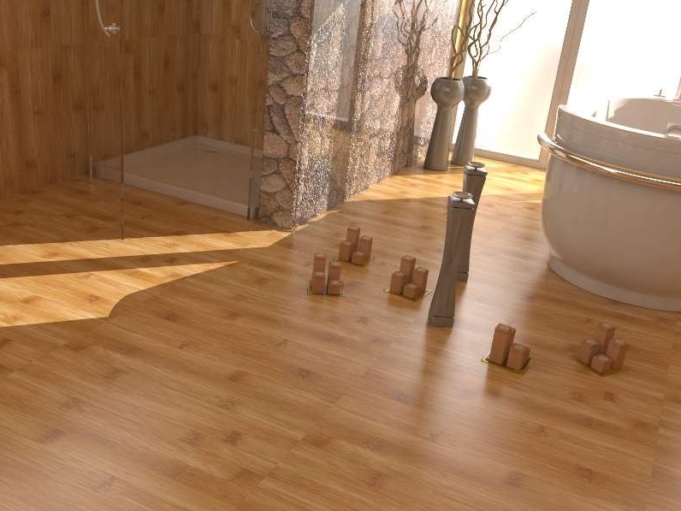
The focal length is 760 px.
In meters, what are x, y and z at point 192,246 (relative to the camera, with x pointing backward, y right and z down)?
(-3.13, -0.62, -0.04)

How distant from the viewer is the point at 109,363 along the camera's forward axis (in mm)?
2224

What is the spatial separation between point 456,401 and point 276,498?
0.70m

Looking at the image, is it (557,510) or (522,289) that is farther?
(522,289)

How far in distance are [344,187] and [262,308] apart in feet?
4.15

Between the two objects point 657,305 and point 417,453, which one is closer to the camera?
point 417,453

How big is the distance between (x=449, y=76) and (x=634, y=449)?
9.27ft

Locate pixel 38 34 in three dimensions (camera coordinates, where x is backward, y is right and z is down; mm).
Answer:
(-3369, -1360, -993)

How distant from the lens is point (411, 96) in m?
4.34

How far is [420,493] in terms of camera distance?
184 centimetres

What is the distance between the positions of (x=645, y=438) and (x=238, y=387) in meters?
1.16

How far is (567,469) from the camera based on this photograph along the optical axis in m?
2.00

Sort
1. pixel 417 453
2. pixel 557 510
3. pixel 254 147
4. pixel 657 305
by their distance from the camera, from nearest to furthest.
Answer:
1. pixel 557 510
2. pixel 417 453
3. pixel 657 305
4. pixel 254 147

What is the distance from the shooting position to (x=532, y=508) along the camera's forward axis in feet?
6.02

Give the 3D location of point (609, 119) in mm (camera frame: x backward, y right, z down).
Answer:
(-4115, 1434, -726)

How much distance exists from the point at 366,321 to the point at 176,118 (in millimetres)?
2330

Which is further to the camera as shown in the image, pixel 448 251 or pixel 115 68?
pixel 115 68

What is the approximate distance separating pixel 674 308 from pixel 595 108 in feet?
3.77

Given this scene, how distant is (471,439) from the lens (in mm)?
2073

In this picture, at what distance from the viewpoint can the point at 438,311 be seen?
2.66 meters

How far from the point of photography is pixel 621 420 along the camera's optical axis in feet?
7.37

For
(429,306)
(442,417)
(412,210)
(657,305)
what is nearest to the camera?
(442,417)

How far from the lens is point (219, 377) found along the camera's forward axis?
2.22 metres
